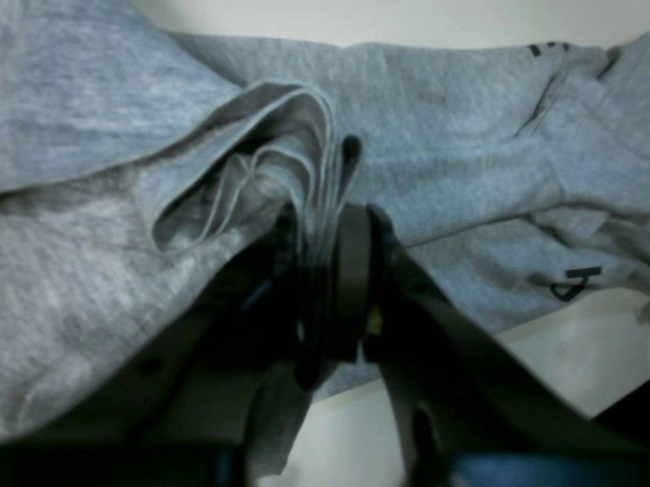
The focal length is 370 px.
T-shirt (x, y) - column 472, row 169
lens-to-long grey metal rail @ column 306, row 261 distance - Long grey metal rail not visible.
viewer distance to the surface at column 583, row 31 - 305 millimetres.
the surface at column 472, row 367 distance from lens - 60 millimetres.
